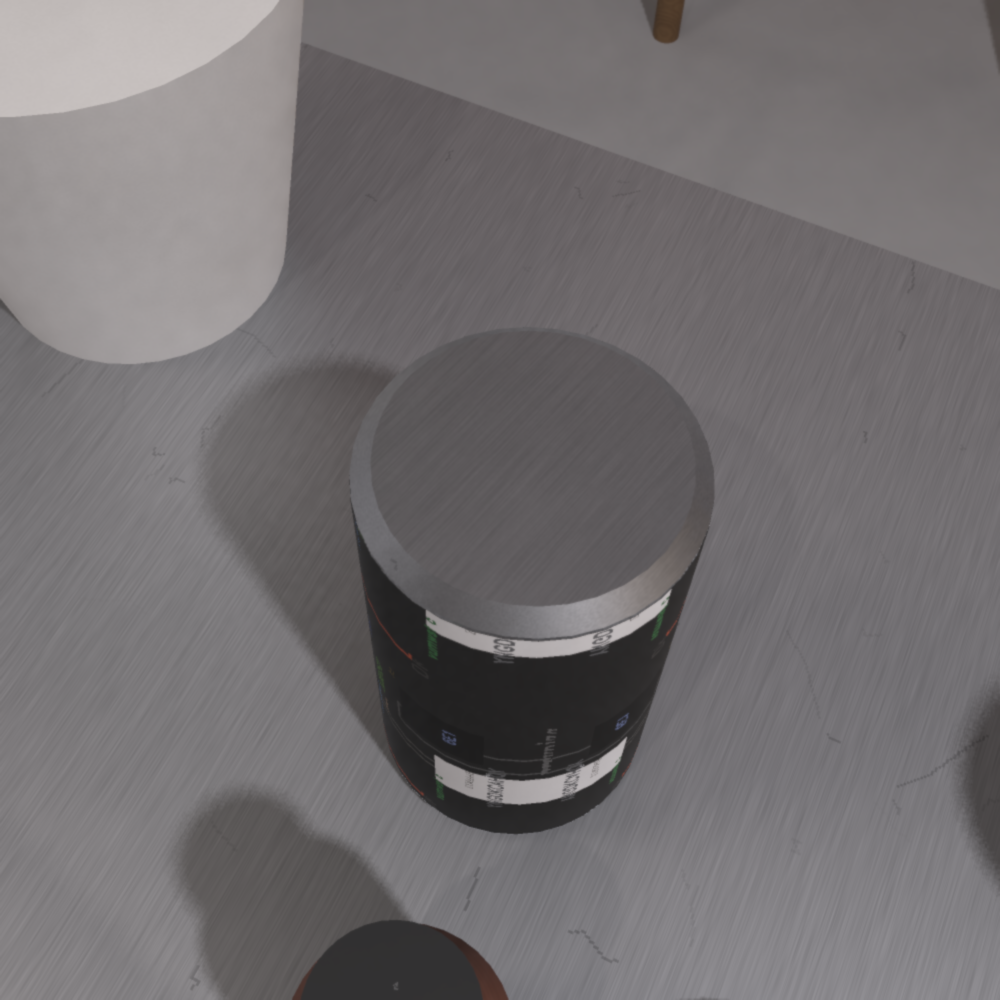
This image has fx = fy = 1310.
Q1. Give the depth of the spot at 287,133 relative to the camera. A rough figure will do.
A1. Approx. 356 millimeters

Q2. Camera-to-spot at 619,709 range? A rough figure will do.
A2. Approx. 264 millimeters

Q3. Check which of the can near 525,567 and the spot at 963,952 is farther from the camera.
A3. The spot at 963,952

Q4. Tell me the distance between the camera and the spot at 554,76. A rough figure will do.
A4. Approx. 1352 millimeters

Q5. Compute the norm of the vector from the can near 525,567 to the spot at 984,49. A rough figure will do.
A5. Approx. 1363 millimeters

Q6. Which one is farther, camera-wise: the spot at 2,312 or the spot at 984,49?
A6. The spot at 984,49

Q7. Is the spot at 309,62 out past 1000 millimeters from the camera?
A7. Nope

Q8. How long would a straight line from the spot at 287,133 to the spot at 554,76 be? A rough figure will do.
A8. Approx. 1057 millimeters

